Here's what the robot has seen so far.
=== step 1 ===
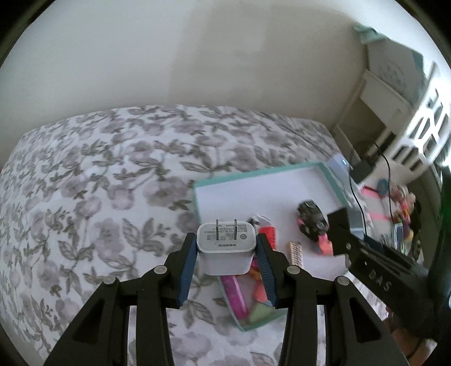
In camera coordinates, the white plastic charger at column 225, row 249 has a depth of 0.102 meters.
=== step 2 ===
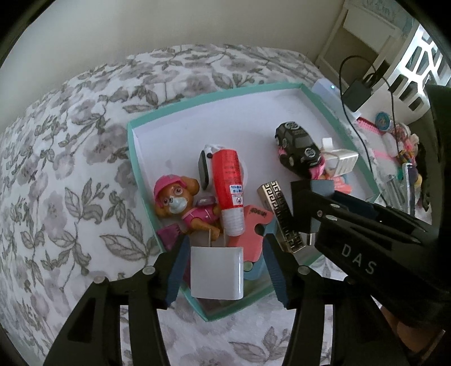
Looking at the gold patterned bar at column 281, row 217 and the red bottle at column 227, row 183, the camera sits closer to the red bottle.
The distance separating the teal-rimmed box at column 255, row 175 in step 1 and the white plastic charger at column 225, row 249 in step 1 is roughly 0.218 meters.
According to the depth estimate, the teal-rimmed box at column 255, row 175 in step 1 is 0.303 meters from the camera.
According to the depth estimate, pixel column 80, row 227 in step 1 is 0.219 meters from the camera.
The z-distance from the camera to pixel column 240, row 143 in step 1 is 0.370 meters.
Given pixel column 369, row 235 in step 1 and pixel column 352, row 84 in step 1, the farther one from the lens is pixel column 352, row 84 in step 1.
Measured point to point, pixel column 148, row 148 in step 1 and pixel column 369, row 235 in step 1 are 0.542 meters apart.
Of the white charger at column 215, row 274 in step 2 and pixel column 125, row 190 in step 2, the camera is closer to the white charger at column 215, row 274 in step 2.
